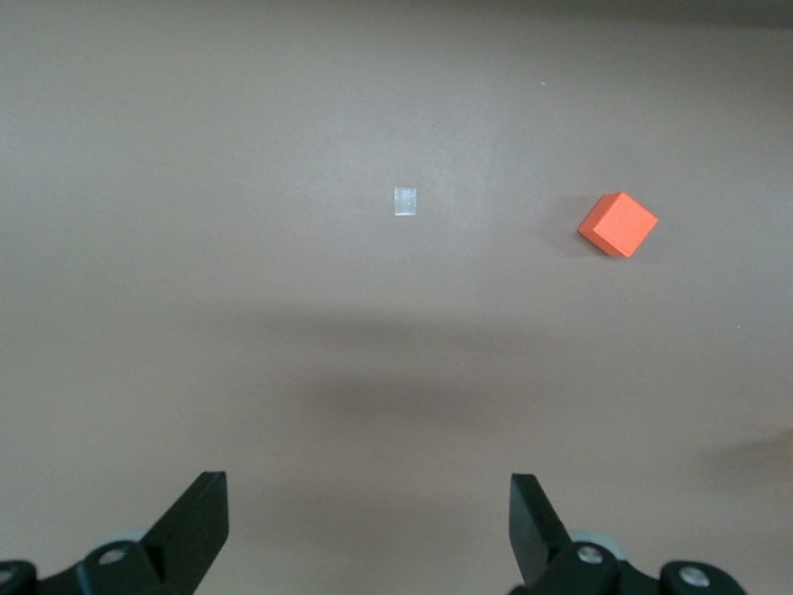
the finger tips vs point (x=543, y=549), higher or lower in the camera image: higher
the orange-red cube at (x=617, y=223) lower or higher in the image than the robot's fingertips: higher
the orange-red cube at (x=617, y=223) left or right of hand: right
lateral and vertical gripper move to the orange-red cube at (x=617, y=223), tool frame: right 9.2 inches, up 4.5 inches
